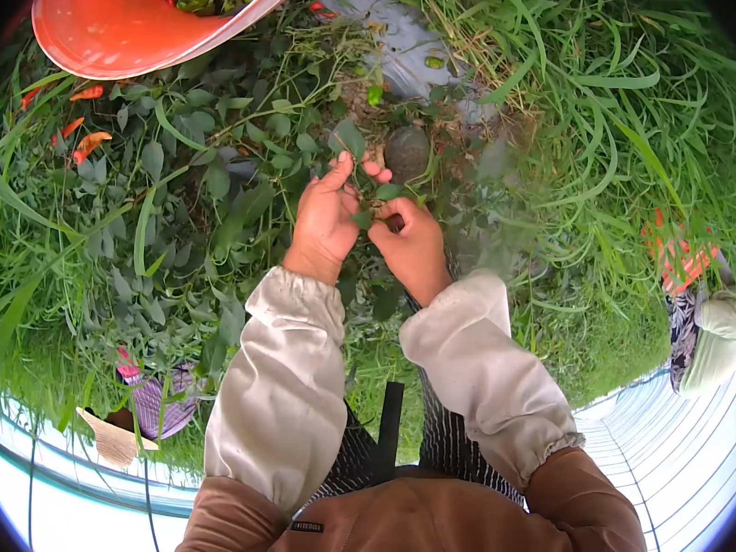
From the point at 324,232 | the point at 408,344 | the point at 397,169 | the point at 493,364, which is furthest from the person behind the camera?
the point at 397,169

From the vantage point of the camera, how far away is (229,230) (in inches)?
11.74

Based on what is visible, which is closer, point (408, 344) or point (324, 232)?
point (324, 232)

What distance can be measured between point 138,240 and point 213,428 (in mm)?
196

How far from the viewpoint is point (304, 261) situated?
0.293 m

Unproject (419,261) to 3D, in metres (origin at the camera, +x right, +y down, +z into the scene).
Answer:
(0.055, -0.016, 0.304)

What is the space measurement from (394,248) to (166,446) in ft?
5.412

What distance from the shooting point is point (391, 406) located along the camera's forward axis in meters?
0.426

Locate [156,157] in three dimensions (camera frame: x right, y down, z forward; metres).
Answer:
(-0.254, -0.143, 0.246)

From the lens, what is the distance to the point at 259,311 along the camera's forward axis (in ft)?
0.886

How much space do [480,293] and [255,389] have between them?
0.243 metres

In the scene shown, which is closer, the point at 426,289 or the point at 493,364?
the point at 493,364

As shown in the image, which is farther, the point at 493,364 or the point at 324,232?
the point at 324,232

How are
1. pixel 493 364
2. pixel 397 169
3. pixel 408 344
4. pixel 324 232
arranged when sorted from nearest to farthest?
1. pixel 493 364
2. pixel 324 232
3. pixel 408 344
4. pixel 397 169

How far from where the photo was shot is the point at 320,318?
288mm

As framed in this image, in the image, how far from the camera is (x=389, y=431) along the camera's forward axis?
0.392 metres

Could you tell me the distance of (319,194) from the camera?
29.2 centimetres

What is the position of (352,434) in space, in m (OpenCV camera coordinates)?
(-0.027, 0.277, 0.441)

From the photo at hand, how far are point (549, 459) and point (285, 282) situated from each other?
0.330 meters

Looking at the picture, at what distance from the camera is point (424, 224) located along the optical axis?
0.312m

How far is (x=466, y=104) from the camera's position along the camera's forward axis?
46.9 centimetres

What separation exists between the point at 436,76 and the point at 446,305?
1.491ft

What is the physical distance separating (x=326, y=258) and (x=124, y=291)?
0.991ft
